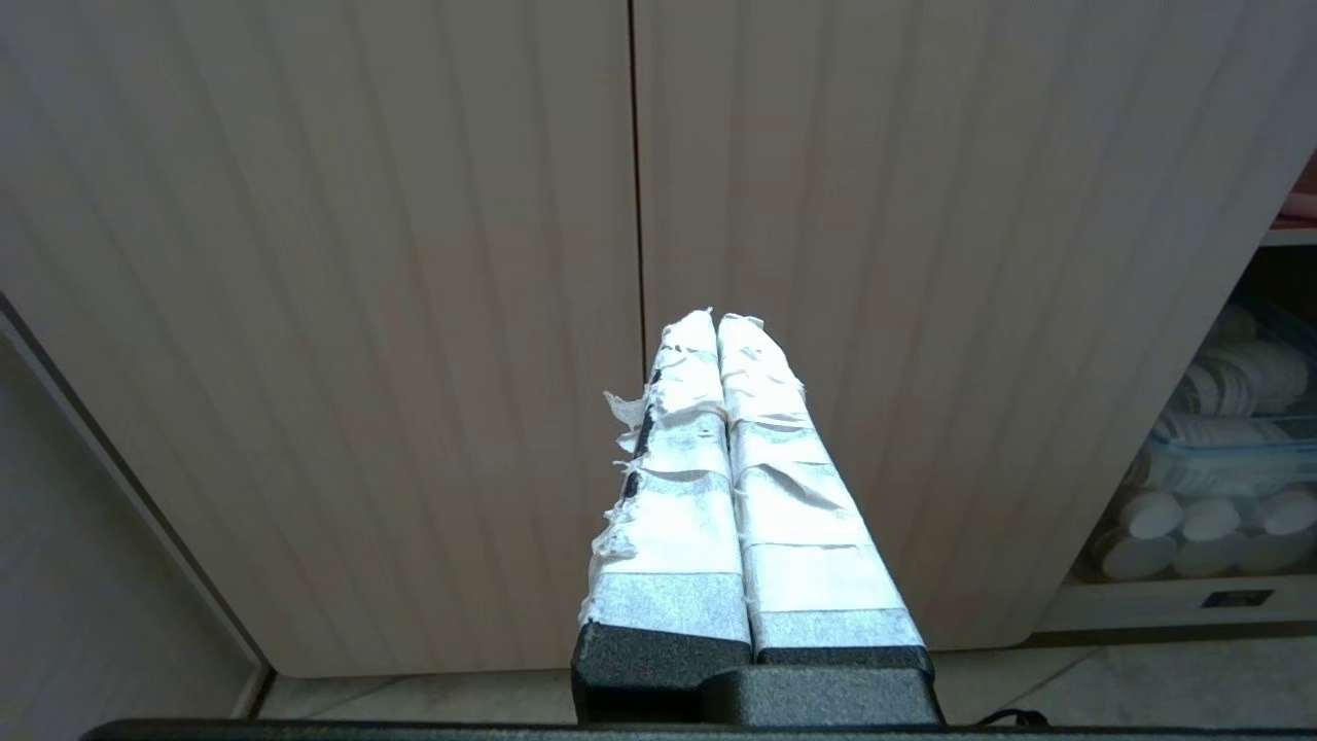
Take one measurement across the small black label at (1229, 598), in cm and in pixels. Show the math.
True size ≈ 6.8 cm
Opposite edges: (1206, 599), (1268, 597)
Apparent size = √((1268 - 1206)² + (599 - 597)²) = 62 px
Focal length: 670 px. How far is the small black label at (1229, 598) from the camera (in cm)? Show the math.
Distance from the camera = focal length · true size / apparent size = 670 · 6.8 / 62 = 73.5 cm
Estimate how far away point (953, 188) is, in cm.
41.2
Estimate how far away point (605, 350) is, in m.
0.477
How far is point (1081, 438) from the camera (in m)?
0.556
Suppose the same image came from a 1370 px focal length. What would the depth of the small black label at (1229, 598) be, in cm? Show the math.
Distance from the camera = focal length · true size / apparent size = 1370 · 6.8 / 62 = 150.3 cm
